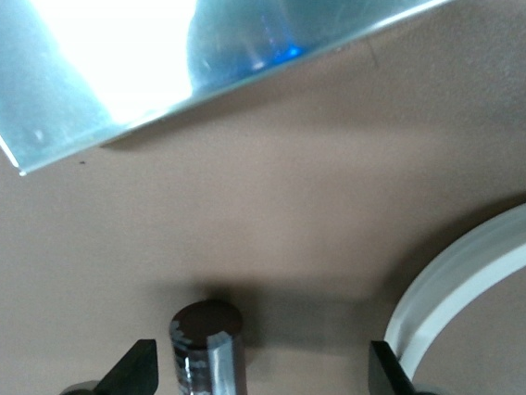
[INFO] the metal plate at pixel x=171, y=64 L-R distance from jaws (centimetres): 1.7 to the left
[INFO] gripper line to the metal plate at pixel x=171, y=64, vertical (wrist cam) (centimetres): 10.7 up
